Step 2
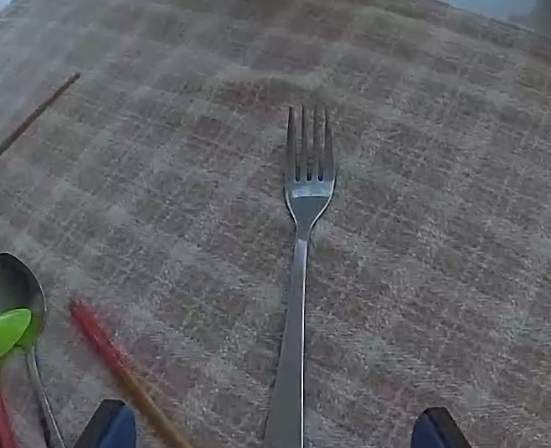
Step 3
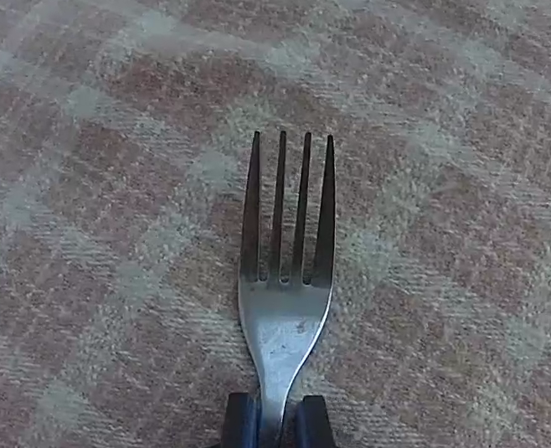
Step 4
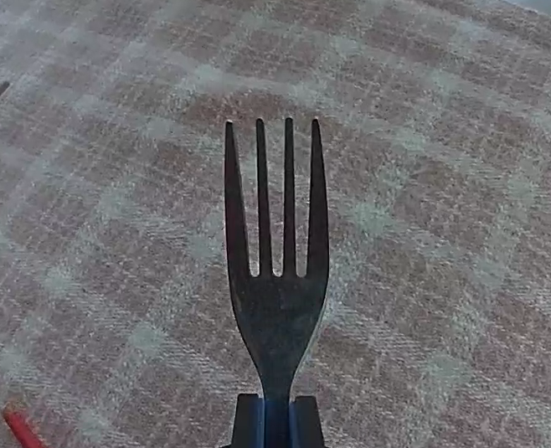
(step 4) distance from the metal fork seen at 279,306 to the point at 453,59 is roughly 0.151 m
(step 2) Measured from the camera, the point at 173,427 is 0.203 m away.
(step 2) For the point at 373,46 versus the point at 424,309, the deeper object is the point at 373,46.
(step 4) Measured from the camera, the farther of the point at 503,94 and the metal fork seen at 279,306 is the point at 503,94.
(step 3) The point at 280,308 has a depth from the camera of 0.130 m.
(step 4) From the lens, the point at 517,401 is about 0.154 m away.
